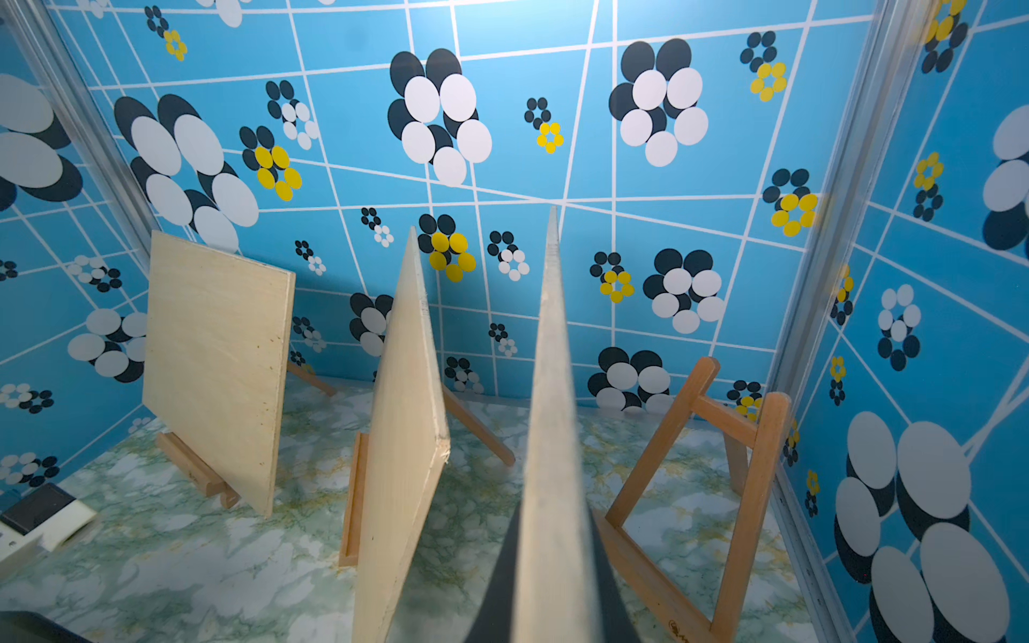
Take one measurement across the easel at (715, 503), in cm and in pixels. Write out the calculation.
Physical size ≈ 13.9 cm
Edge pixels: (625, 481), (764, 516)
Size in pixels = √((764 - 625)² + (516 - 481)²) = 143 px
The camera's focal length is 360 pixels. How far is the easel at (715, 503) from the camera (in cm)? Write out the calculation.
Depth = focal length · physical size / size in pixels = 360 · 13.9 / 143 = 35.0 cm
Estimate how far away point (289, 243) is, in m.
0.666
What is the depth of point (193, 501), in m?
0.531
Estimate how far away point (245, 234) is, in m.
0.679
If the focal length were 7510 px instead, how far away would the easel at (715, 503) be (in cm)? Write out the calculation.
Depth = focal length · physical size / size in pixels = 7510 · 13.9 / 143 = 730.0 cm
